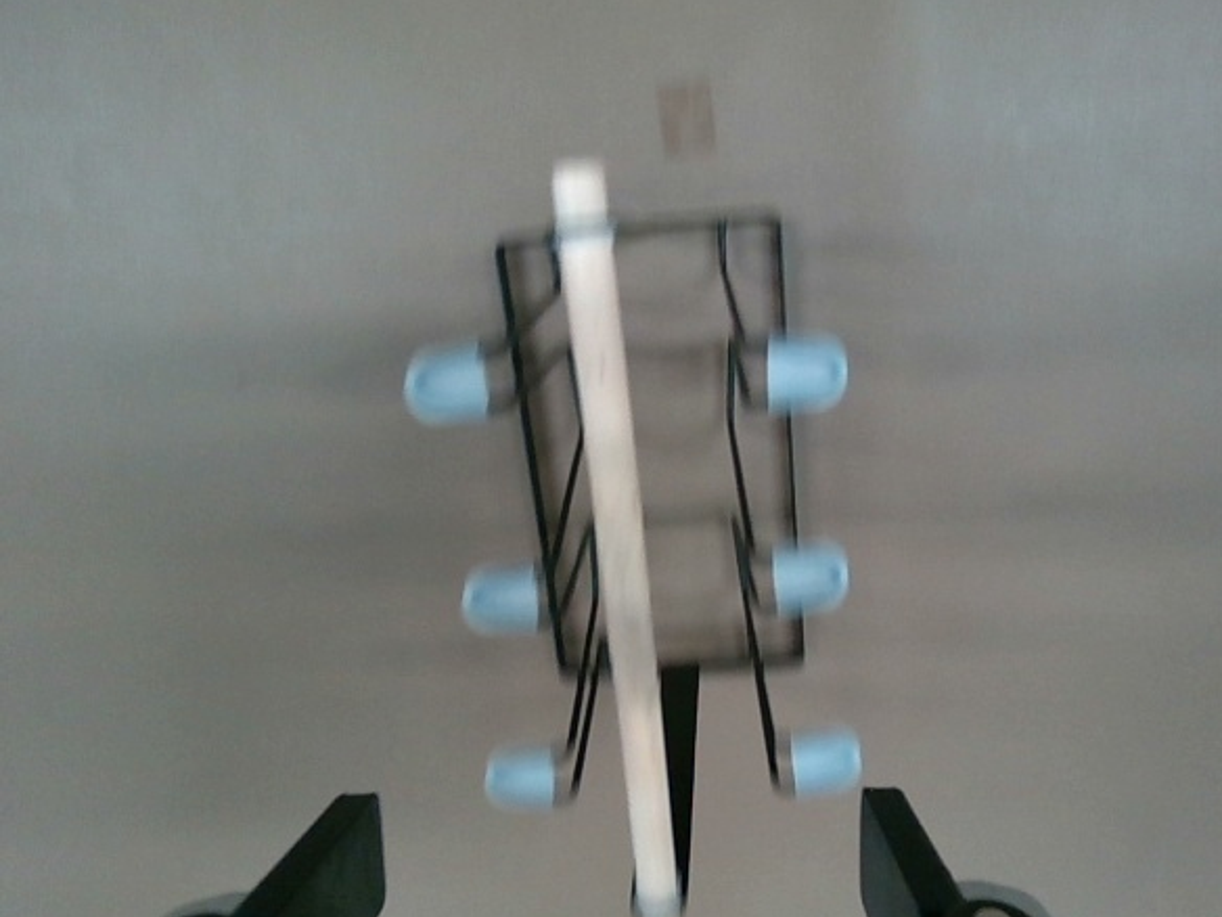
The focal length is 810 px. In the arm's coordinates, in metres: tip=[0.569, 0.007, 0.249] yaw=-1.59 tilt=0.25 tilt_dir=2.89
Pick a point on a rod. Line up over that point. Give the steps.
Rod: at (622, 616)
Spot straight below the gripper: (655, 624)
Gap right in the picture ≈ -0.009 m
Gap up in the picture ≈ 0.005 m
Picture right, in the arm's axes = (cos(yaw), sin(yaw)) = (cos(-1.59), sin(-1.59)) = (-0.019, -1.000)
Picture up, in the arm's axes = (-sin(yaw), cos(yaw)) = (1.000, -0.019)
Move = gap right × picture right + gap up × picture up = -0.009 × (-0.019, -1.000) + 0.005 × (1.000, -0.019) = (0.005, 0.009) m
New position = tip + move = (0.569, 0.007) + (0.005, 0.009) = (0.574, 0.016) m
Length of the move = √(0.005² + 0.009²) = 0.010 m
Lined up already (within 0.02 m)? 0.010 < 0.02, so yes
